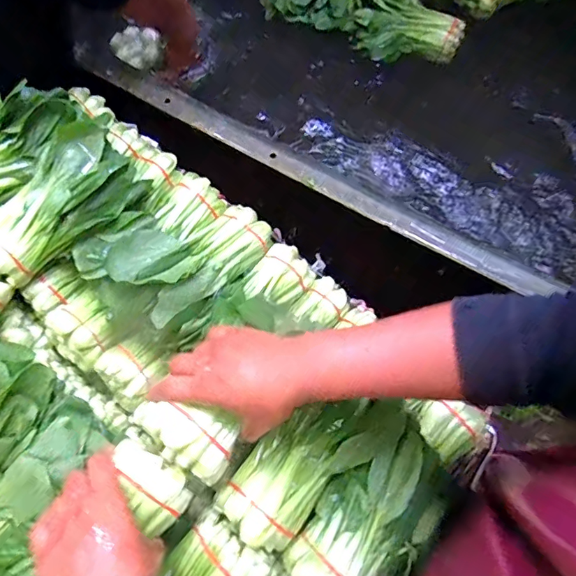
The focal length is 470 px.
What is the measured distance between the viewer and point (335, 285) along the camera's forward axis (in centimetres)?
63.0

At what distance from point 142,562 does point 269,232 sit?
0.411 m

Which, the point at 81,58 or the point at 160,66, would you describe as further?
the point at 160,66

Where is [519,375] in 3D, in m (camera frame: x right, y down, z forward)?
(0.157, 0.059, 0.333)

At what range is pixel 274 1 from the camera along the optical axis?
2.912ft

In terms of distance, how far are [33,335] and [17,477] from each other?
0.604 feet

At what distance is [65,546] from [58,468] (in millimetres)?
122

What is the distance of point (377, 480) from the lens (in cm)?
46.4

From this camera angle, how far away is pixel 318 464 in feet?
1.527

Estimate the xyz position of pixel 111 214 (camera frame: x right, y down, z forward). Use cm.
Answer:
(-22.8, -9.4, 59.4)

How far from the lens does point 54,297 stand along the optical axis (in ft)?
1.977

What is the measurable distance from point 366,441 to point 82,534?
10.33 inches

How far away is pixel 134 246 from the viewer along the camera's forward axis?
591 millimetres

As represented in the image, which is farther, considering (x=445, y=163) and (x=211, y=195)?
(x=445, y=163)

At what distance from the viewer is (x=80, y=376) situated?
617mm

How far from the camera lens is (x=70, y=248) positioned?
1.928ft

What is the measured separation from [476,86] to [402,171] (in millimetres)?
259

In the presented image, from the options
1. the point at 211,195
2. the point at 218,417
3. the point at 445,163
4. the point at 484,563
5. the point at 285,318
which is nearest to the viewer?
the point at 484,563

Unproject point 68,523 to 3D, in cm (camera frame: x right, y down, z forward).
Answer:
(-18.2, 19.5, 38.5)

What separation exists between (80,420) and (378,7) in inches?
33.42

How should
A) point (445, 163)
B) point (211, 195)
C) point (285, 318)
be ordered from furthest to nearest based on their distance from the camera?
point (445, 163) → point (211, 195) → point (285, 318)

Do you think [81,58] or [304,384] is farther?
[81,58]

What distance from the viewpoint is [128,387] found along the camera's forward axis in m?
0.571
